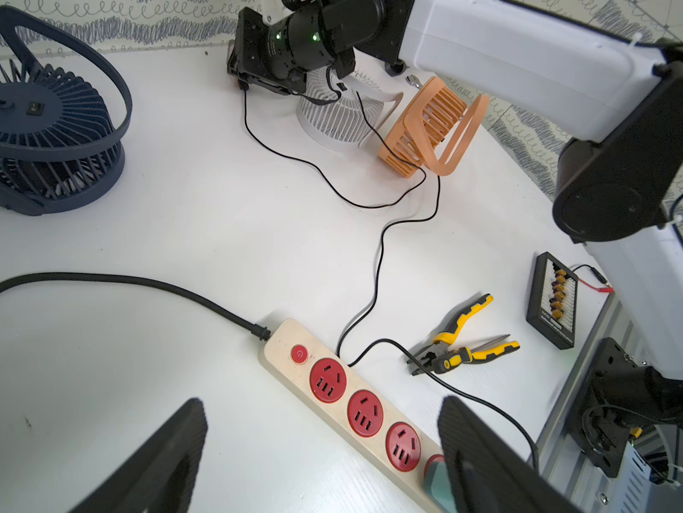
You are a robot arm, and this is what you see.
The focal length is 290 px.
Between the spot at pixel x=5, y=243 and the spot at pixel x=471, y=288, the one closer to the camera is the spot at pixel x=5, y=243.
From the lens, the spot at pixel x=45, y=378 is about 217 millimetres away.
The camera sees the spot at pixel x=164, y=251 at a depth of 293 millimetres.
Between the spot at pixel x=623, y=182 and the spot at pixel x=401, y=488, the object deeper in the scene is the spot at pixel x=401, y=488.
The depth of the spot at pixel x=541, y=85 is 237 millimetres.
Going straight from the spot at pixel x=623, y=182 to the spot at pixel x=401, y=488 covers 306 millimetres.
